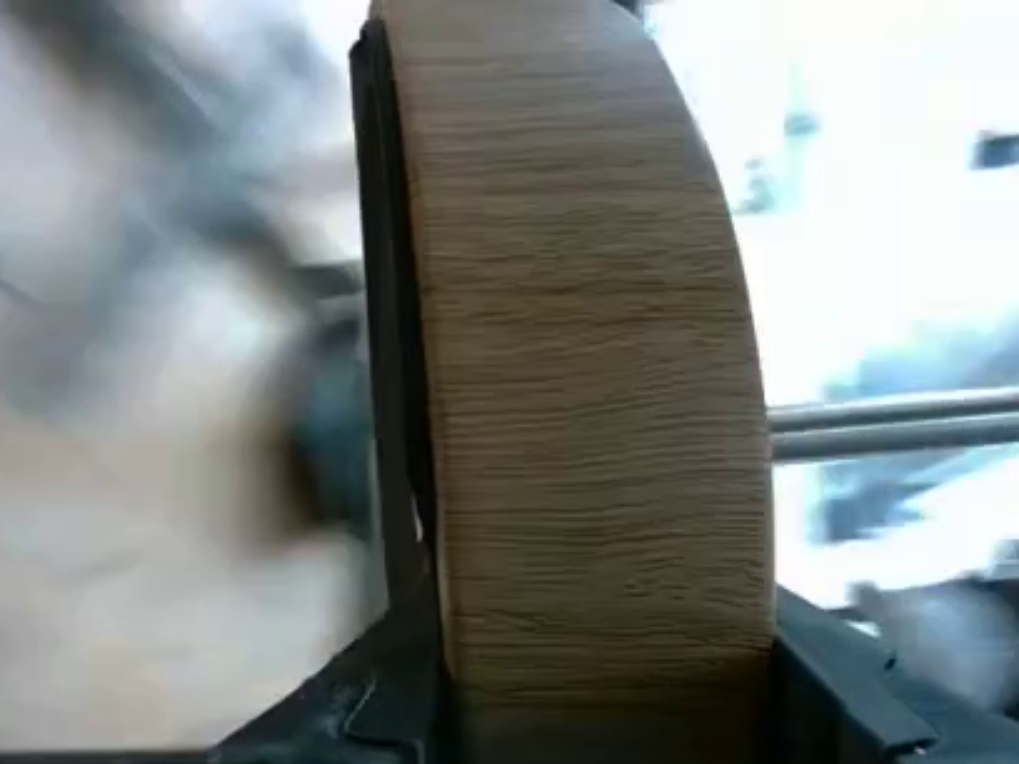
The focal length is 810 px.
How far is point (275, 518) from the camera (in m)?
0.470
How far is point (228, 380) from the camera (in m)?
0.424
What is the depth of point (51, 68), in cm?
30.4
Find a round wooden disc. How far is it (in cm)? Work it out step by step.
Pixel: (600, 438)
Edge pixels: (435, 458), (763, 424)
Span in the image = sqrt((763 - 435)^2 + (458 - 424)^2) = 330 px
Physical span ≈ 3.3 cm
Depth = focal length * physical span / span in the image = 810 * 3.3 / 330 = 8.1 cm
